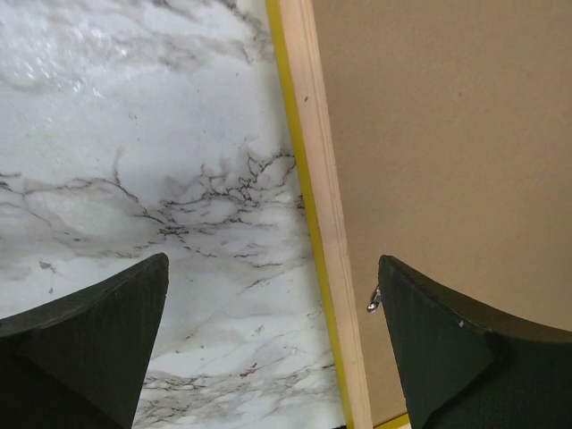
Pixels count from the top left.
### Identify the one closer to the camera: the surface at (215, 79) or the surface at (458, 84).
the surface at (215, 79)

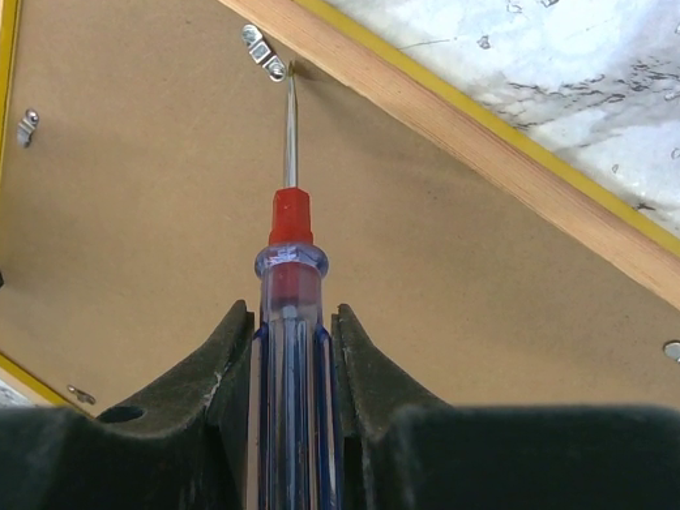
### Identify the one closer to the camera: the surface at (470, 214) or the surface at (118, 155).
the surface at (470, 214)

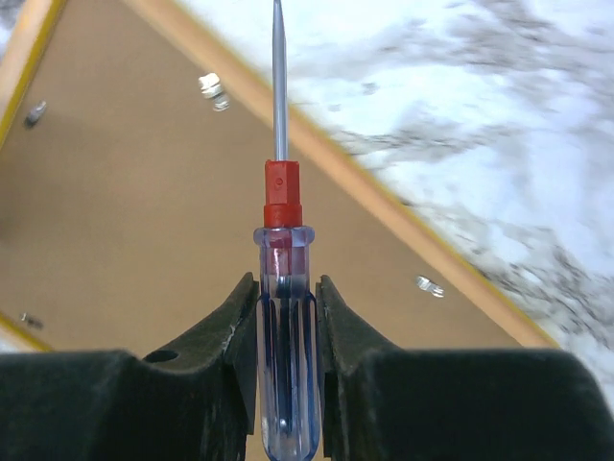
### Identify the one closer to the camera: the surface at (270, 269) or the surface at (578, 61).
the surface at (270, 269)

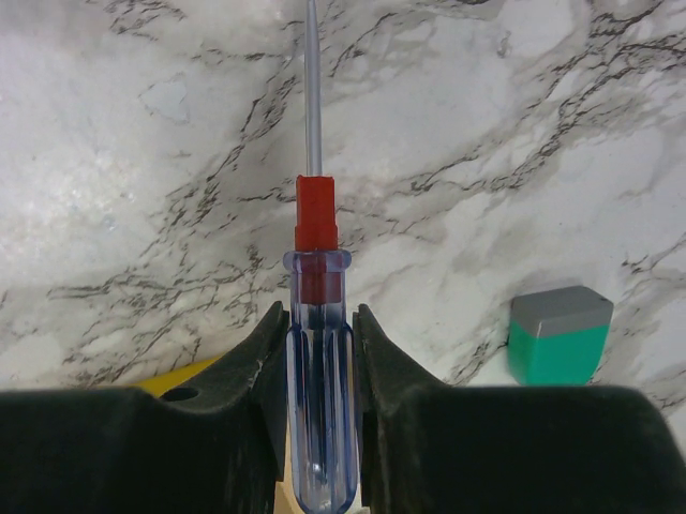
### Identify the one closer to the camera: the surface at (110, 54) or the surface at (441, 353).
the surface at (110, 54)

